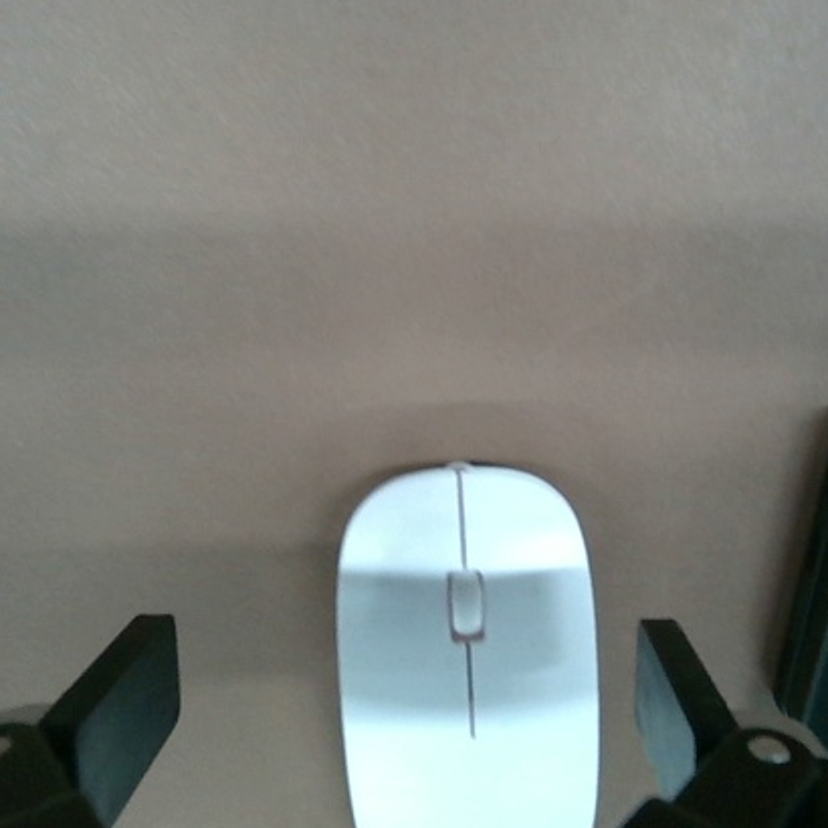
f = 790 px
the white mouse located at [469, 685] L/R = Right.
